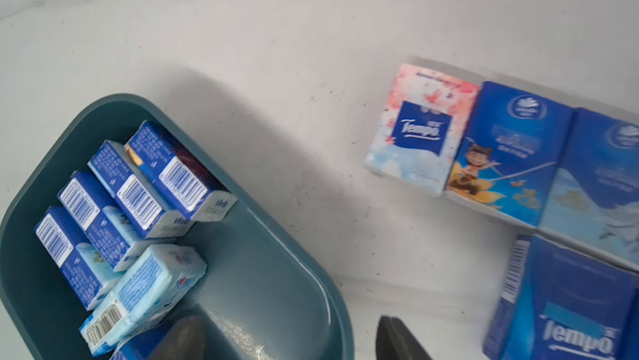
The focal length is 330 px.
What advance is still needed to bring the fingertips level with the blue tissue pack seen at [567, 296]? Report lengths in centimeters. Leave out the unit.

6.6

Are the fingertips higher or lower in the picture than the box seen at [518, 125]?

lower

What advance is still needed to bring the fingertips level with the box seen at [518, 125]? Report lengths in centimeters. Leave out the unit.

12.7

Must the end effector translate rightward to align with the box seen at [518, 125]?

yes

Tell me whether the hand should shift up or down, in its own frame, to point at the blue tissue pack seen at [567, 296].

down

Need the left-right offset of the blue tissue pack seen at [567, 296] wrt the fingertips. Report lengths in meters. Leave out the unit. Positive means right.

+0.151

